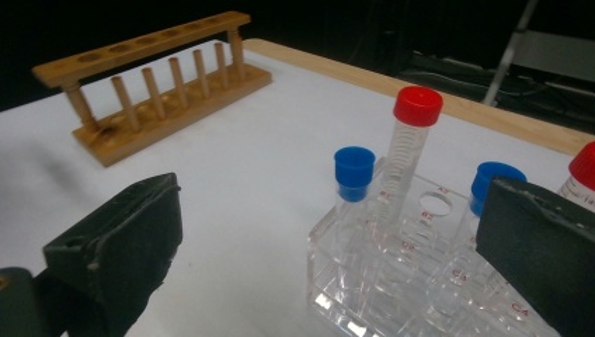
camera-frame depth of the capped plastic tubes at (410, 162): 6.2 inches.
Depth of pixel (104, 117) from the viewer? 13.4 inches.
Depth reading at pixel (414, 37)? 67.9 inches.
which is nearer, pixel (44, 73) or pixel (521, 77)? Pixel (44, 73).
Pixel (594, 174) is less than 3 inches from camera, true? Nope.
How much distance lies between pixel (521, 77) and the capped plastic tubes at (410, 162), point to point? 82.2 inches.
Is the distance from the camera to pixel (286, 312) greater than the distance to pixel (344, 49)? Nope.
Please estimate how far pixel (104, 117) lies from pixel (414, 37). 70.0 inches.
